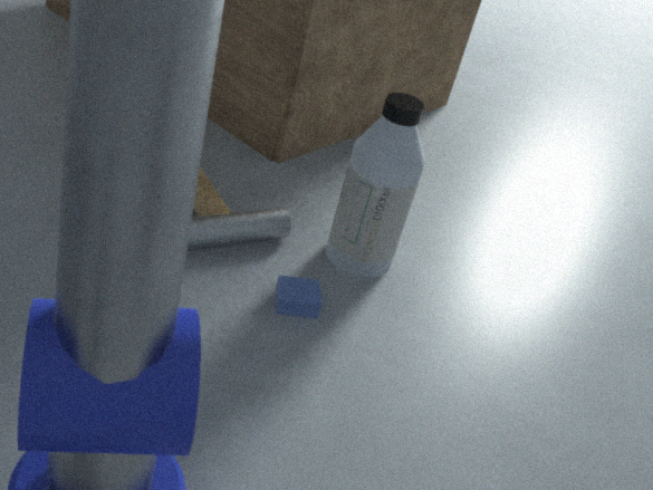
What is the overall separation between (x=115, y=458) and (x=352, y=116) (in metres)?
0.56

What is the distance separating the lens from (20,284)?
0.61 metres

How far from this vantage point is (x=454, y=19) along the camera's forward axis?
3.066 ft

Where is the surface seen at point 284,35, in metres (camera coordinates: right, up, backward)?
(-0.038, 0.190, -0.767)

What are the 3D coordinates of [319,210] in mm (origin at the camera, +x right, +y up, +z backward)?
(-6, 32, -778)

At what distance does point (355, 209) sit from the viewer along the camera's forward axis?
2.226 ft

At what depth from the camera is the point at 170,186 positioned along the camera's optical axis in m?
0.32

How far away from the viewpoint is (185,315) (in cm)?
40.0

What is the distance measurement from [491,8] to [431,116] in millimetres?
467

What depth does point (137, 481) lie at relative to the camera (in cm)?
42.0

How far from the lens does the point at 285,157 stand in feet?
2.74

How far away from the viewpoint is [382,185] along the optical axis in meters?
0.66

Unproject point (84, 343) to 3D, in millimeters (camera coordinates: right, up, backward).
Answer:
(-103, -42, -358)

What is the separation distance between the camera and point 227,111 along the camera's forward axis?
85.1 centimetres

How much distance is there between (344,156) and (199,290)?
0.28m

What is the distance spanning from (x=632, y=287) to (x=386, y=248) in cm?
24.9

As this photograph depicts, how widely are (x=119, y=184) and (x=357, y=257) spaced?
15.68 inches
